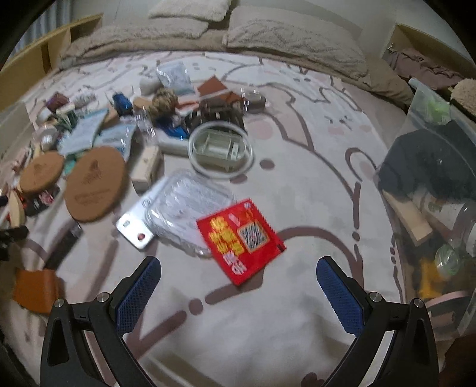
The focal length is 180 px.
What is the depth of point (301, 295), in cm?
14.9
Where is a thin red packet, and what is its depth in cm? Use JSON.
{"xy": [242, 242], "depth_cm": 16.0}
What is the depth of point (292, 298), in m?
0.147
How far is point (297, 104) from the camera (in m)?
0.351
